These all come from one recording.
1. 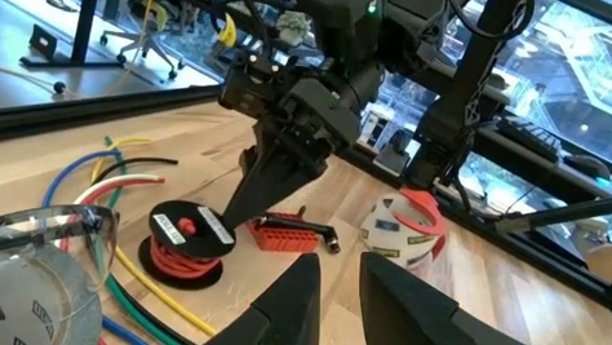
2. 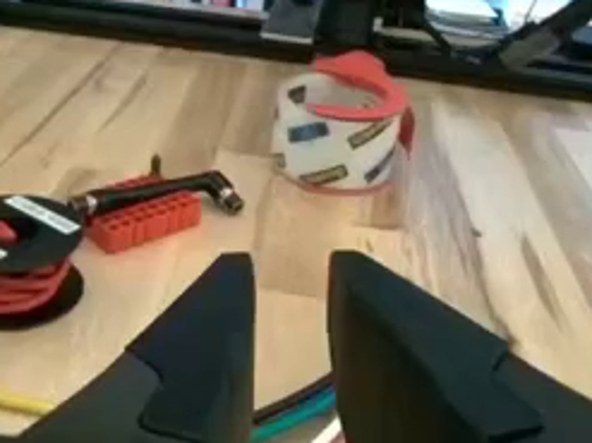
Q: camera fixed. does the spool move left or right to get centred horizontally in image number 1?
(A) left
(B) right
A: B
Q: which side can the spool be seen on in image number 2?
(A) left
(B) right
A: A
